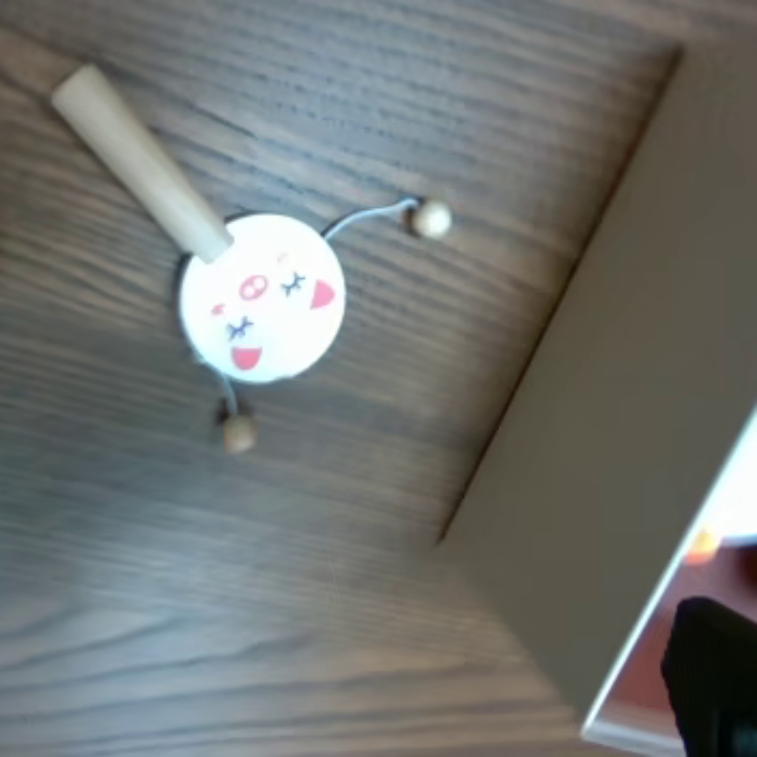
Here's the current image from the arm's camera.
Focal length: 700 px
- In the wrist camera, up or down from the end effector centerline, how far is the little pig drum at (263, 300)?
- Up 0.1 cm.
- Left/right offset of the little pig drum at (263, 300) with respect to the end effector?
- Left 1.9 cm.
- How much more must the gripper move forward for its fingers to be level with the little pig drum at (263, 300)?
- 12.2 cm.
